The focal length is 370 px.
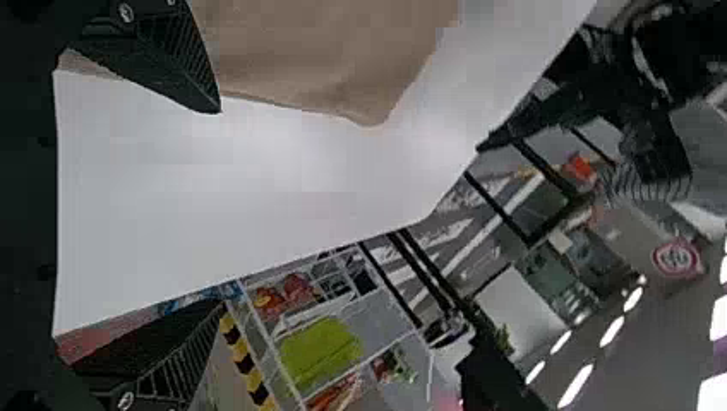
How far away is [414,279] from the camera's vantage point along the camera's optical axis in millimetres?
5640

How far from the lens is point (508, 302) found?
8.811m

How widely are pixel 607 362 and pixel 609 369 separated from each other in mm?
152

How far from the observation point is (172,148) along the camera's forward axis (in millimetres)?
362

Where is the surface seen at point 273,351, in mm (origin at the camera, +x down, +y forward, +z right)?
(616, 1542, -398)

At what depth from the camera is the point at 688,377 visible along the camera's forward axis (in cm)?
392.2

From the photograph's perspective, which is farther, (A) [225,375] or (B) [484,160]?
(B) [484,160]

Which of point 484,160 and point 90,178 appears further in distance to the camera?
point 484,160

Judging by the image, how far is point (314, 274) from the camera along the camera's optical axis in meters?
2.559

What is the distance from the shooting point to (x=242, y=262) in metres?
0.607

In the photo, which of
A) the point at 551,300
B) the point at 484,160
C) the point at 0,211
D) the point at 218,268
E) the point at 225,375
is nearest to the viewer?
the point at 0,211

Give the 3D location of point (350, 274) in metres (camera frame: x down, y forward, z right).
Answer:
(0.546, 2.862, -0.142)

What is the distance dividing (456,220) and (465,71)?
4051 millimetres

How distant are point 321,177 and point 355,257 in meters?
2.521

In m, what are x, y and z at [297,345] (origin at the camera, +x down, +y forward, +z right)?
(0.628, 1.650, -0.318)

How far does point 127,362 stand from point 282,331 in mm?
2155

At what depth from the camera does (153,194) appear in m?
0.391

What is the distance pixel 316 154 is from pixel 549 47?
0.461 m

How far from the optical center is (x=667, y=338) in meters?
4.669

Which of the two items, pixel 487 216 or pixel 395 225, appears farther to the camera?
pixel 487 216

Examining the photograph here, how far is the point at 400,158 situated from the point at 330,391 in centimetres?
131.2

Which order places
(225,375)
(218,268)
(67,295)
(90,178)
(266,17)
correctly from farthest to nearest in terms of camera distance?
(225,375), (218,268), (67,295), (90,178), (266,17)

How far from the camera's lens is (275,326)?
211.1 cm
